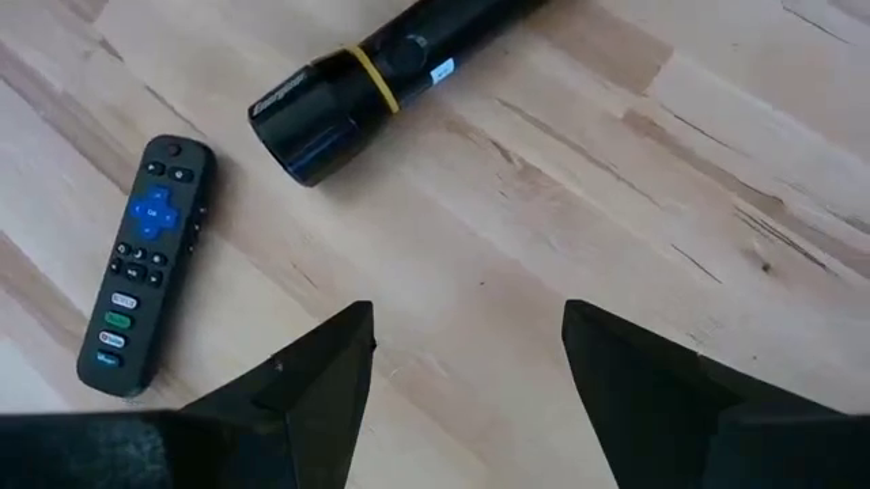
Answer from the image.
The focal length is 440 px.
<question>To crop this photo so the black flashlight stays in but the black remote is cut off, which side should I trim from, left or right?
A) right B) left</question>
<answer>B) left</answer>
<question>If you numbered the black flashlight and the black remote from right to left, which would get number 1: the black flashlight or the black remote?
A) the black flashlight B) the black remote</question>
<answer>A) the black flashlight</answer>
